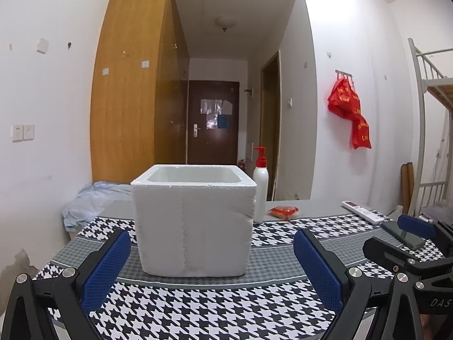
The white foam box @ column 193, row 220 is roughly 174 millimetres across.
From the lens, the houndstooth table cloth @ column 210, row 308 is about 227 millimetres away.
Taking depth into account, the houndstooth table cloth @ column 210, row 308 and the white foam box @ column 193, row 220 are 131 millimetres apart.
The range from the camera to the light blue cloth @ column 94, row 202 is 1183 millimetres.
